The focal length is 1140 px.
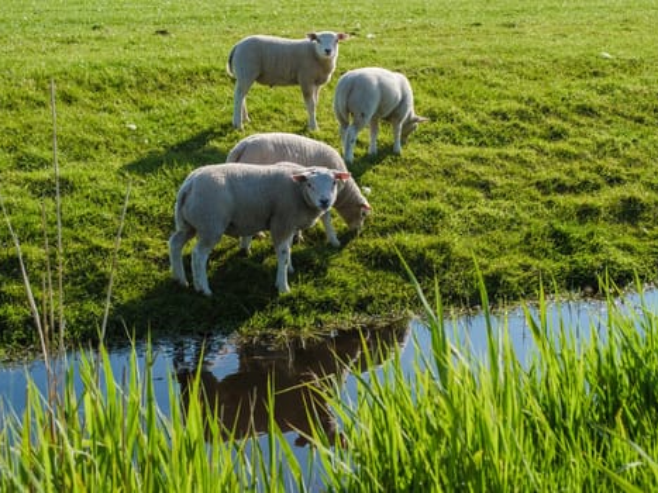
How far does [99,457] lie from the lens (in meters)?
4.17

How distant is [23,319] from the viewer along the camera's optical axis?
8.75 meters

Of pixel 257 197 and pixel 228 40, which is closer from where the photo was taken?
pixel 257 197

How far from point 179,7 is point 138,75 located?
944cm

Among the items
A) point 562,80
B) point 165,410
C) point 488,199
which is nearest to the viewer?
point 165,410

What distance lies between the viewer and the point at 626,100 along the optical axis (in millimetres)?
14738

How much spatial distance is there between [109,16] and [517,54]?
28.0 ft

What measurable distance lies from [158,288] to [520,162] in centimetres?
495

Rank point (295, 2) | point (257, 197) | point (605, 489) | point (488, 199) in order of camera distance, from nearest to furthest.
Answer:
point (605, 489), point (257, 197), point (488, 199), point (295, 2)

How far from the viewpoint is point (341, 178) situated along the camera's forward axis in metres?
9.10

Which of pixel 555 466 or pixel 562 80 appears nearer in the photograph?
pixel 555 466

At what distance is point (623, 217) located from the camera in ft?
37.1

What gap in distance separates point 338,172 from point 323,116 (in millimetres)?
4698

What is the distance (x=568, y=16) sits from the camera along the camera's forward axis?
22.1 metres

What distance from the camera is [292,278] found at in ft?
31.7

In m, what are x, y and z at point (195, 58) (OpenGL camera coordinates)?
(-1.81, 2.55, -15.47)

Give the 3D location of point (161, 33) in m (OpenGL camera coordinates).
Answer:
(-2.80, 3.57, -19.12)

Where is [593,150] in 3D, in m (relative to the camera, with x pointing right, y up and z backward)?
(3.02, 1.10, -13.04)

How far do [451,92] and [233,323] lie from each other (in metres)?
6.83

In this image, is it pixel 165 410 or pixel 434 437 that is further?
pixel 165 410

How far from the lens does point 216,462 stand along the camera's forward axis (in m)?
4.21

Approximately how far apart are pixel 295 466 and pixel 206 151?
7.94 meters

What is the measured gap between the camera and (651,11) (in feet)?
74.7
